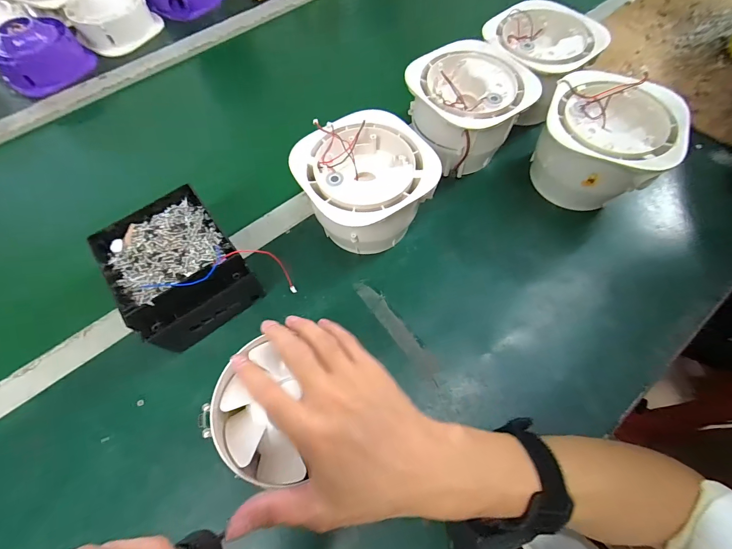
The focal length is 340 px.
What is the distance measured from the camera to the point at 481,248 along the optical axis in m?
0.433

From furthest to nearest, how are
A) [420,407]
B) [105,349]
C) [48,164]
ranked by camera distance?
1. [48,164]
2. [105,349]
3. [420,407]

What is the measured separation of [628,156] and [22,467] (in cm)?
68.3

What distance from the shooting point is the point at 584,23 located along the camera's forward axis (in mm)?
478

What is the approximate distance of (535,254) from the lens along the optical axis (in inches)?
16.61

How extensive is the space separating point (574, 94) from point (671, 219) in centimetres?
20.5

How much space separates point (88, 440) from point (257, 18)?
0.741 m

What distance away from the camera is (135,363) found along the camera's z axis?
1.204 ft

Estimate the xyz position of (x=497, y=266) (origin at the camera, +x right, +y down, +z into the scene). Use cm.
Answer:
(16.0, -0.9, 41.7)

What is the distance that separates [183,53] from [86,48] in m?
0.162

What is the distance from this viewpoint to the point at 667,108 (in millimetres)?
392

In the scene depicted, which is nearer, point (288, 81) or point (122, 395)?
point (122, 395)

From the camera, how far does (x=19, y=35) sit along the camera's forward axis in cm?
54.9

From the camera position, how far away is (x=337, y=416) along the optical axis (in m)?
0.211

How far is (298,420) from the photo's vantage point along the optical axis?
211 mm

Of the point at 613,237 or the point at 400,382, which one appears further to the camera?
the point at 613,237

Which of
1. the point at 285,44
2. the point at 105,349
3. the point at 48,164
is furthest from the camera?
the point at 285,44

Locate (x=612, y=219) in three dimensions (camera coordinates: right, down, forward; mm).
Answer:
(382, -86, 529)

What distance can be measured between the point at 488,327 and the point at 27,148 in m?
0.819

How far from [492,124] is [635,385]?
315 millimetres

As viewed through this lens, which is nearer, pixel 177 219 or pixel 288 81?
pixel 177 219

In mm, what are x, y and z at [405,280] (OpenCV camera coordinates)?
(47, 7, 407)

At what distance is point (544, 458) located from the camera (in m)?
0.234
